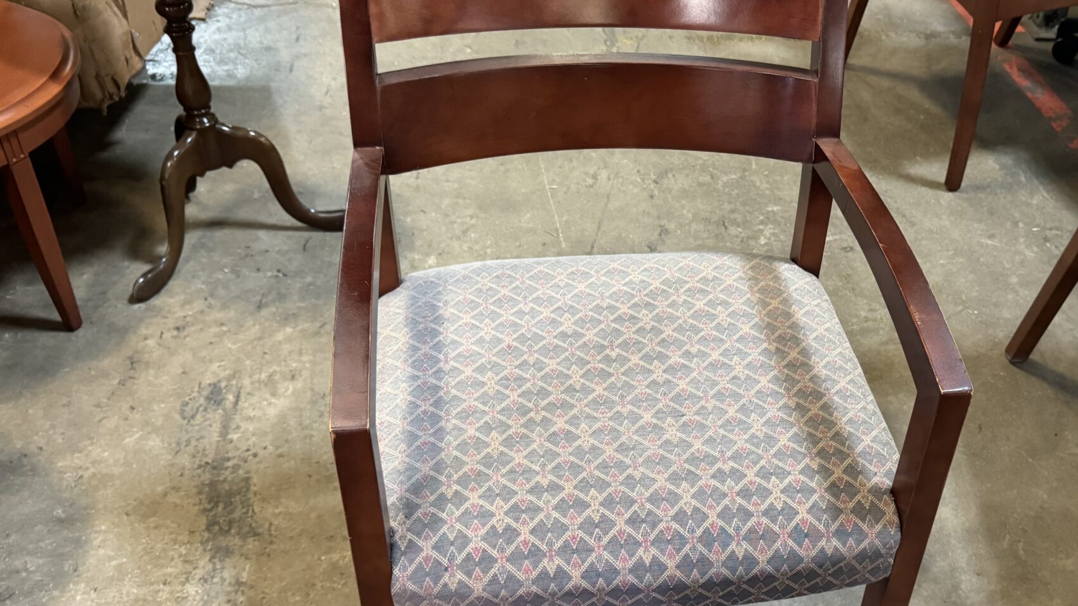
What's the depth to the patterned seat cushion at (623, 442)?

1.20 m from the camera.

